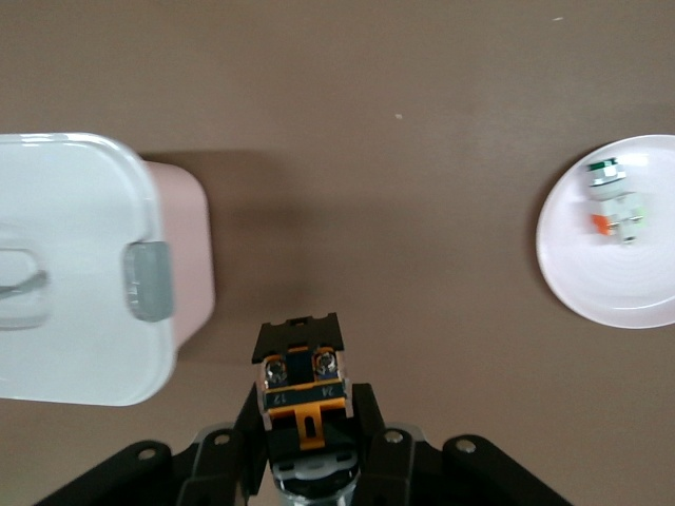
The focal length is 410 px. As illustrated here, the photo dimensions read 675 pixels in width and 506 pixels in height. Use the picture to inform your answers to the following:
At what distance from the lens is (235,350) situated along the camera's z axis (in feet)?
1.643

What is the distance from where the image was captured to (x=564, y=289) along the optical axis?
41.2cm

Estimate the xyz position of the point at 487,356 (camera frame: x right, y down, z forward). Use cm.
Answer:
(16.2, 11.2, 44.7)

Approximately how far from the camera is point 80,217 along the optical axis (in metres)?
0.325

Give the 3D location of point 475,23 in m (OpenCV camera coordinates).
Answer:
(0.130, -0.222, 0.389)

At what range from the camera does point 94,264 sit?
333 millimetres

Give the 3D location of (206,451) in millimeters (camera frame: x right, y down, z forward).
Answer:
(-36, 53, 110)

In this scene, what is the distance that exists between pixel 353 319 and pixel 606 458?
31.6 cm

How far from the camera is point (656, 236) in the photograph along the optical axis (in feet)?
1.292

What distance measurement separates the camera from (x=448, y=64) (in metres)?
0.400

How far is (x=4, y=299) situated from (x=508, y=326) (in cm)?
48.6

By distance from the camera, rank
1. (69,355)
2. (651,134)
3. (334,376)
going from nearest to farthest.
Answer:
1. (334,376)
2. (69,355)
3. (651,134)

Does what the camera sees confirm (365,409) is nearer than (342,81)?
Yes

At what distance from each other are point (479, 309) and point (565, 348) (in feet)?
0.325

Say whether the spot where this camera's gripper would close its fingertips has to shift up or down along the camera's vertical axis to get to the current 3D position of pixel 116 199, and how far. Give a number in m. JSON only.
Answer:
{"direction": "up", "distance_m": 0.103}

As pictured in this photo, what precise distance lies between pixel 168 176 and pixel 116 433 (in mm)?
397

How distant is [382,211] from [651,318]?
288 mm

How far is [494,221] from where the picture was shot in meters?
0.420

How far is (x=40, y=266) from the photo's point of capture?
344 mm

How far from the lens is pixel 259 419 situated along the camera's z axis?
0.433 ft

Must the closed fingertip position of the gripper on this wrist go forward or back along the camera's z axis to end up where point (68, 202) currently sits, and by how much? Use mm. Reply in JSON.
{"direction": "forward", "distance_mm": 161}

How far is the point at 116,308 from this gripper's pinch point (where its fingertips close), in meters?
0.247

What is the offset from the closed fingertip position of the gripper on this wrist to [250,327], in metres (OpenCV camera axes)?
(-0.097, 0.028, 0.327)

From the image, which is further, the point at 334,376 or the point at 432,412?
the point at 432,412

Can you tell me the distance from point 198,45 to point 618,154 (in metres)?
0.439

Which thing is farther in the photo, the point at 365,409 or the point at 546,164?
the point at 546,164

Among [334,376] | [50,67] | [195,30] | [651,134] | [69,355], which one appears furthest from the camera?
[50,67]
